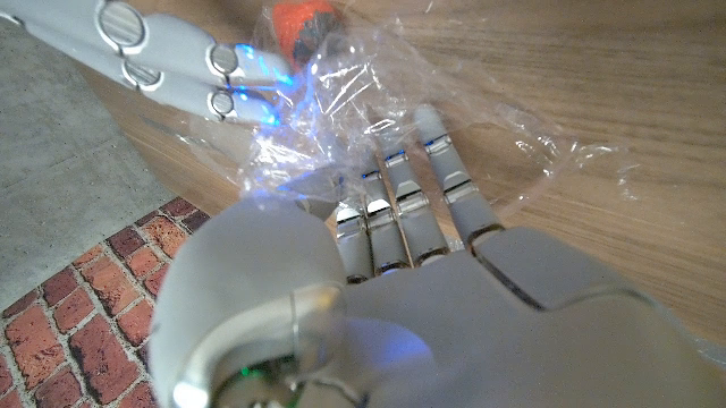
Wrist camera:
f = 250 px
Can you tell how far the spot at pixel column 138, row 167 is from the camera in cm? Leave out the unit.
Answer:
71.7
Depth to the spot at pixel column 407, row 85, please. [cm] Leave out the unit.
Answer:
14.5
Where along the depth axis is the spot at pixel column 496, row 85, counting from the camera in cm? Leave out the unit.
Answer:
14.1
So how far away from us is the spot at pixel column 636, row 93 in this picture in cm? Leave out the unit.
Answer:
11.3
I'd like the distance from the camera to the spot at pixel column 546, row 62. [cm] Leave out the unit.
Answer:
12.4
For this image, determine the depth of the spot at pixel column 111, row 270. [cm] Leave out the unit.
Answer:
59.0
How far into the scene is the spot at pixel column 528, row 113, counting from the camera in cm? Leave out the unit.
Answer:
14.0
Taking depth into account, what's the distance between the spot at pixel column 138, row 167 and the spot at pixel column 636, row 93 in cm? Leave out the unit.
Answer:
96.2
